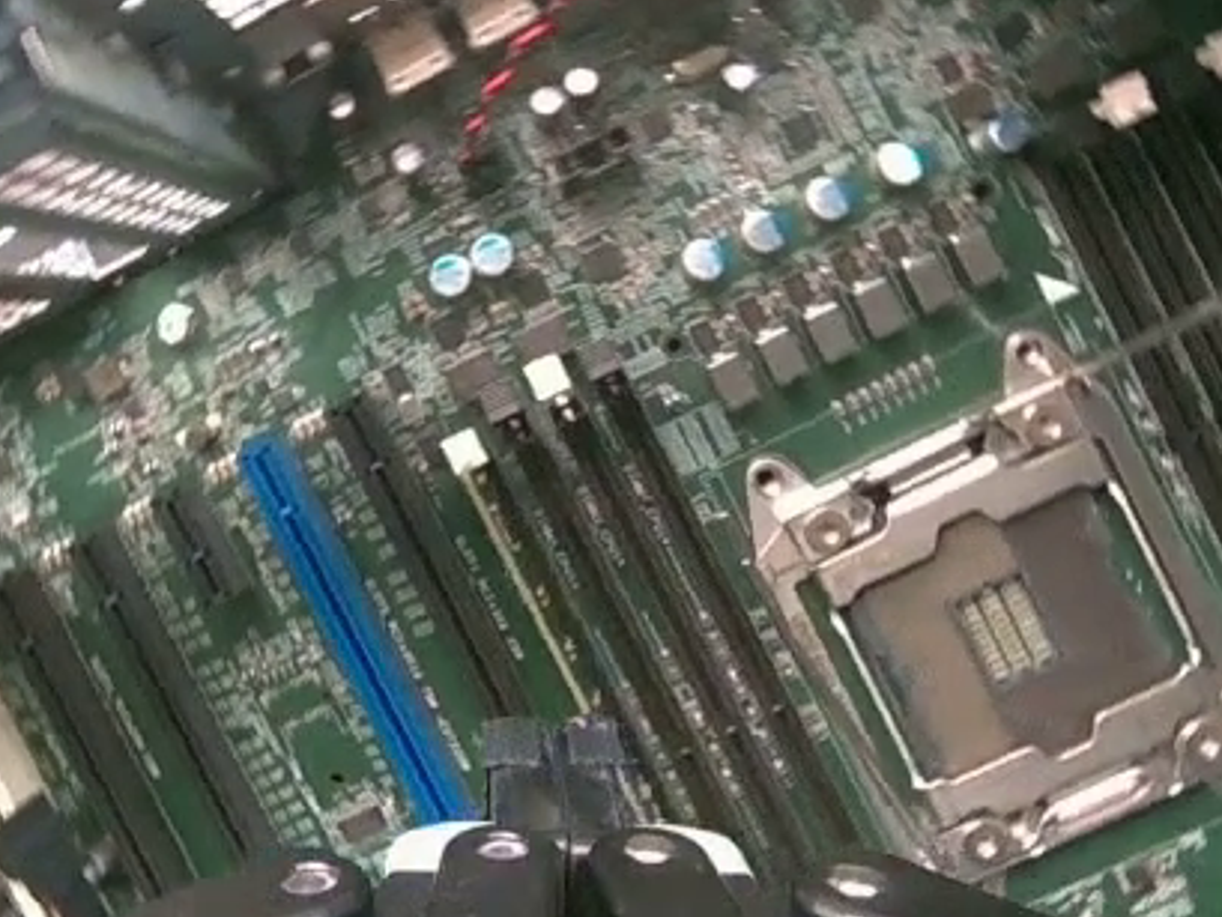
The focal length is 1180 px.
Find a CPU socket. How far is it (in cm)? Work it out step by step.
Location: (1002, 577)
Edge pixels: (920, 443), (1103, 826)
Apparent size = sqrt((1103 - 920)^2 + (826 - 443)^2) = 424 px
Real size ≈ 8.4 cm
Depth = focal length * real size / apparent size = 1180 * 8.4 / 424 = 23.4 cm
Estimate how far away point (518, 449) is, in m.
0.235
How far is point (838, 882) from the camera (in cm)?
10.0
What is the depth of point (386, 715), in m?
0.234
